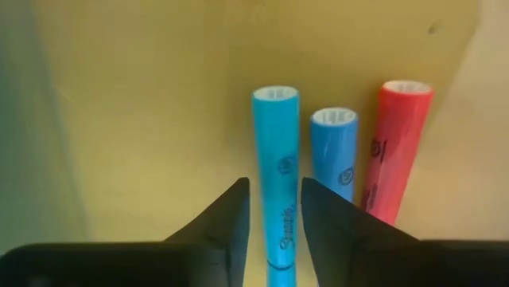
If the red marker at pixel x=398, y=147 is handed over to where the light blue marker at pixel x=276, y=187 sits, which way does it travel in the image, left or right?
(a) left
(b) right
Answer: (a) left
A sideways reach starts at the light blue marker at pixel x=276, y=187 and ends at the red marker at pixel x=398, y=147. Which image direction is that, right or left?
(a) left
(b) right
Answer: (b) right
